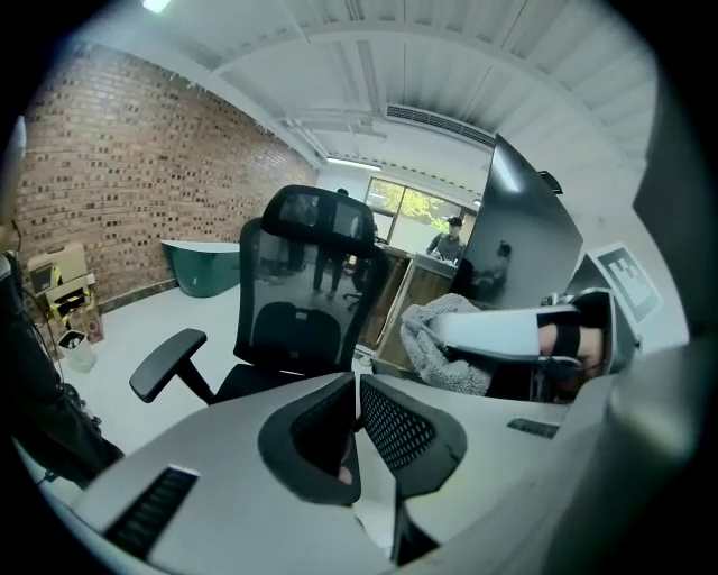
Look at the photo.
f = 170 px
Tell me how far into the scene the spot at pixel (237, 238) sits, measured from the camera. 225.1 centimeters
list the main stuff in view office chair, grey fluffy cloth, dark screen, green tub, cardboard boxes, people, black gripper fingers
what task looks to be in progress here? unclear, gripper is empty and not working on anything obvious
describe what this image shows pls A fisheye view of an indoor workspace with a brick wall, a black mesh office chair behind the gripper's fingers, a large dark screen on the right and a few people around the room.
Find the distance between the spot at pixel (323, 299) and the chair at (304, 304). 6.9 centimeters
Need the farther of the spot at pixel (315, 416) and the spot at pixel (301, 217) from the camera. the spot at pixel (301, 217)
